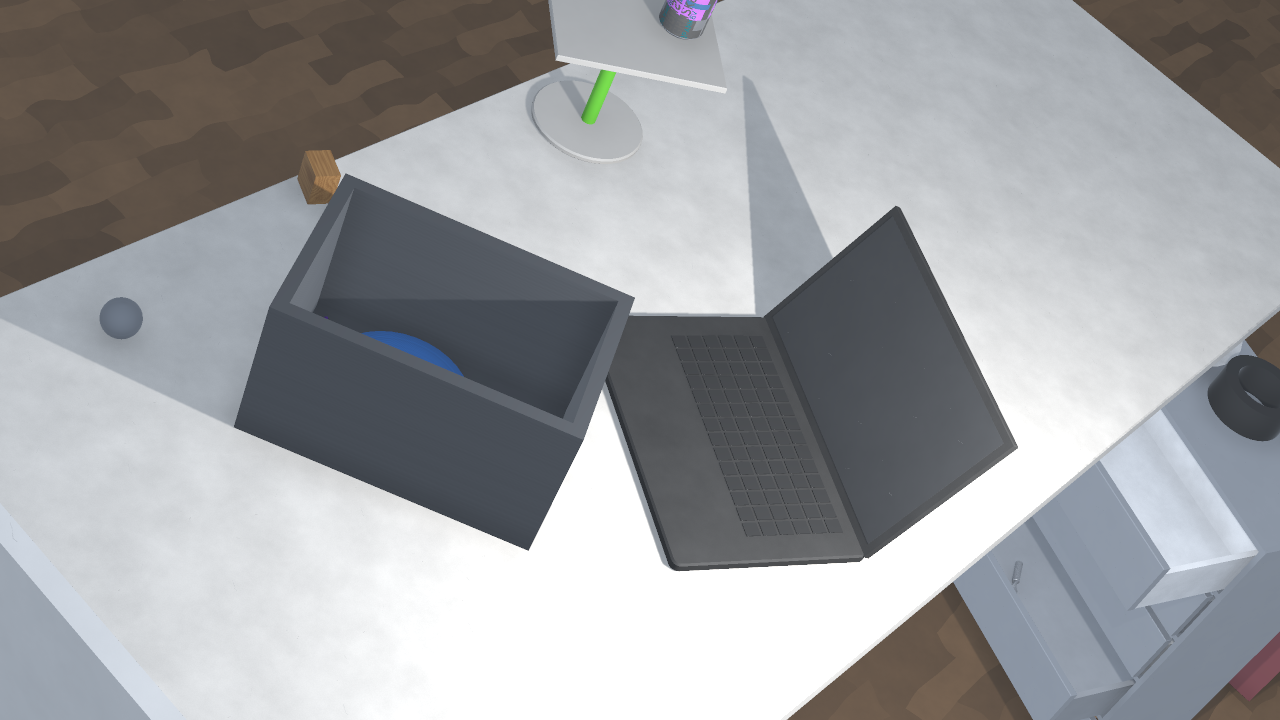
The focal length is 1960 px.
(1) I want to know how far the ball near [121, 318] is from the camera. Give it in centimetres.
Solution: around 183 cm
(2) I want to know how far the block near [318, 176] is from the camera. Give it in centimetres.
Solution: around 203 cm
(3) I want to know how far the laptop near [807, 414] is from the camera. Give it in centimetres.
Solution: around 208 cm
(4) I want to know how far pixel [912, 397] is from the camera. Give it in centimetres.
Solution: around 199 cm
